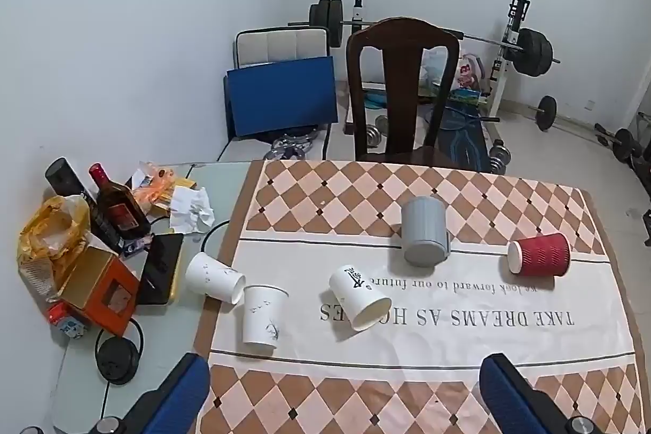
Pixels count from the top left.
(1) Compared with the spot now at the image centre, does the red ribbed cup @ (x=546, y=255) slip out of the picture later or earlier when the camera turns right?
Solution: later
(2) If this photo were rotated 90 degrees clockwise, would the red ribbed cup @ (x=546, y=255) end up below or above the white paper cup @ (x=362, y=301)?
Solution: below
